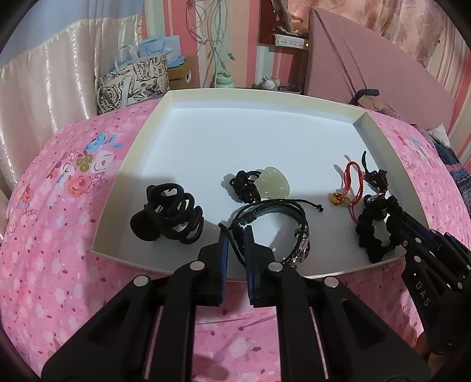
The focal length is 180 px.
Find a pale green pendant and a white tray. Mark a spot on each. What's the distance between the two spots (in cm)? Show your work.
Pale green pendant: pixel (272, 184), depth ≈ 16.2 cm
White tray: pixel (202, 135), depth ≈ 21.6 cm
Offset in the image plane ≈ 9.6 cm
Depth offset = 21.6 - 16.2 = 5.4 cm
Distance = sqrt(offset in the image plane^2 + depth offset^2) = sqrt(9.6^2 + 5.4^2) = 11.0 cm
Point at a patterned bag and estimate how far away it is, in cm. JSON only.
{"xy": [143, 80], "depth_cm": 41.9}
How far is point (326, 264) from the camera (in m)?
0.129
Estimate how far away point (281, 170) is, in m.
0.187
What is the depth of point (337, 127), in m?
0.244
